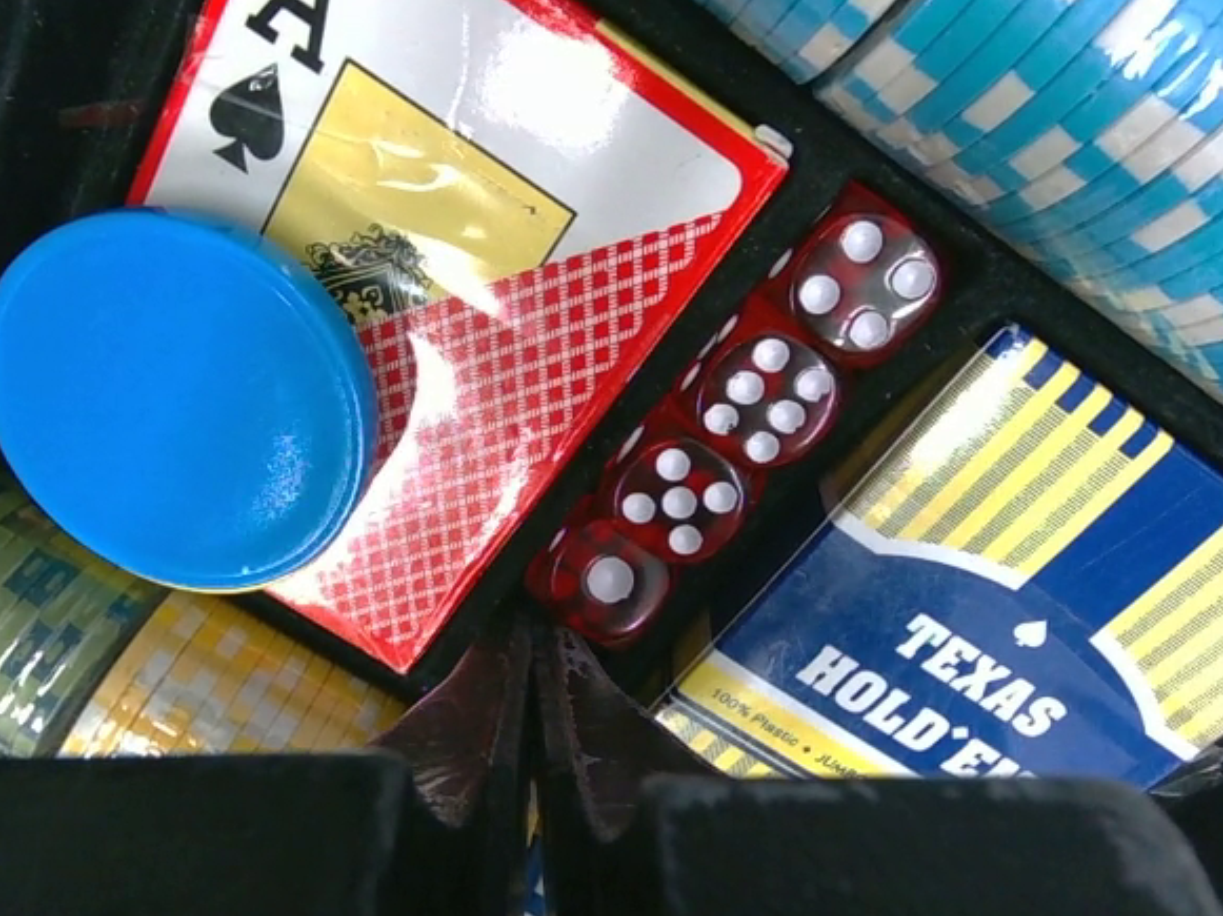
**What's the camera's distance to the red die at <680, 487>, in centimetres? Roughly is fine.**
12

